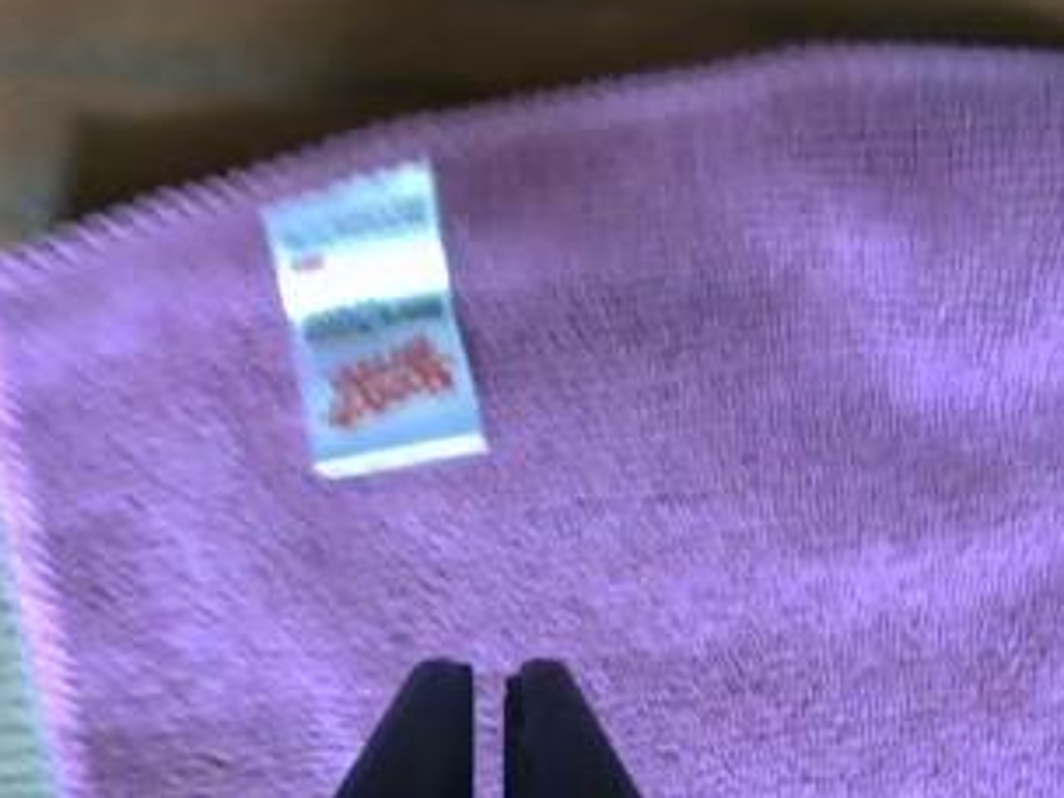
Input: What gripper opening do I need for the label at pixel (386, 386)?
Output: 20 millimeters
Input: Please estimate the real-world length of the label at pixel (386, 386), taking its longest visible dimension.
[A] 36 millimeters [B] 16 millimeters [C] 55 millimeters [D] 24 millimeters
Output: A
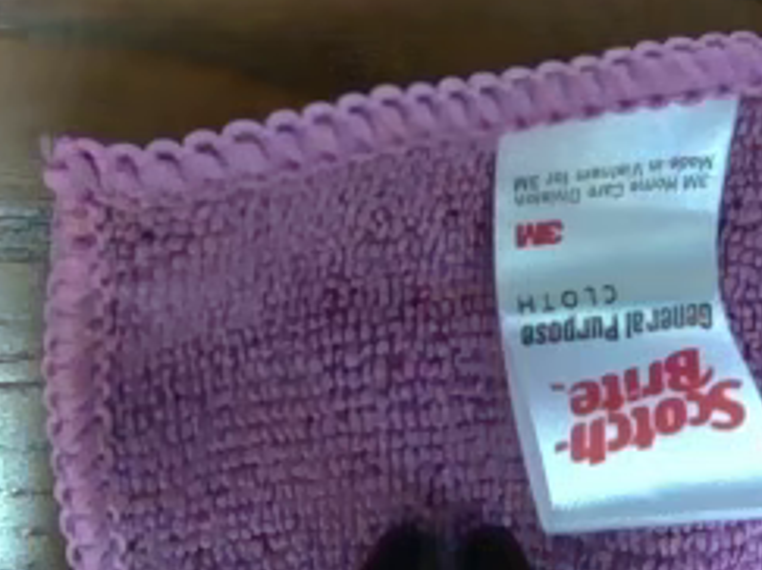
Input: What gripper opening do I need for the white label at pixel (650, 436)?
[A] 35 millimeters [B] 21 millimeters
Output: B
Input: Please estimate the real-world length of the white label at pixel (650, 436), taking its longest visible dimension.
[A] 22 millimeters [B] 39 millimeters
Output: B
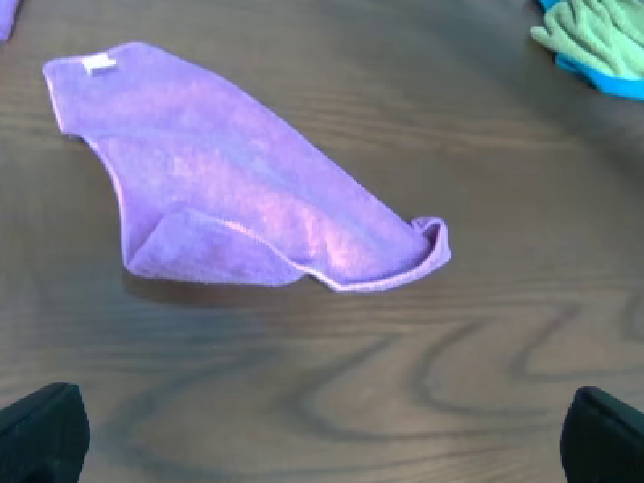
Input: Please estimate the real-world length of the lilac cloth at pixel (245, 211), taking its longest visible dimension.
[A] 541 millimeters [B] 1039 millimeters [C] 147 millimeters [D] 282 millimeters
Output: D
